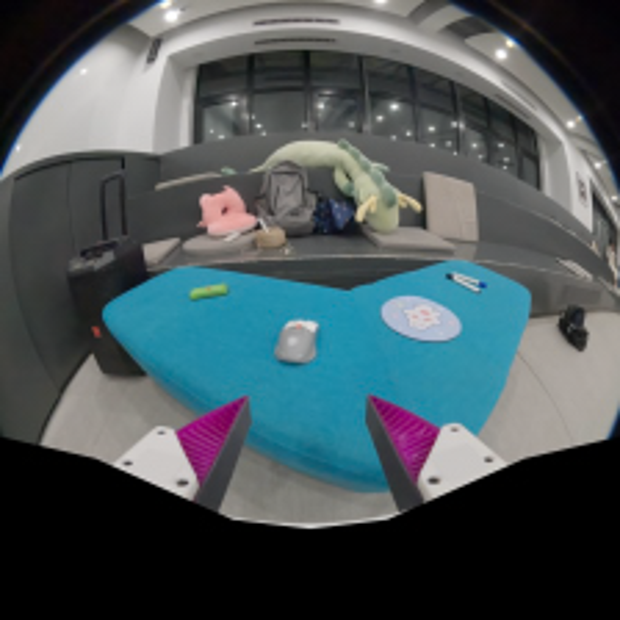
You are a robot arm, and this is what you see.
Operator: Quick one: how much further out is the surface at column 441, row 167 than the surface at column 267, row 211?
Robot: roughly 49 centimetres
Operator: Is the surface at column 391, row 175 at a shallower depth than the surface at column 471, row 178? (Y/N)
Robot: Y
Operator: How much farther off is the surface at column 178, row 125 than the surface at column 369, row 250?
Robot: roughly 68 centimetres
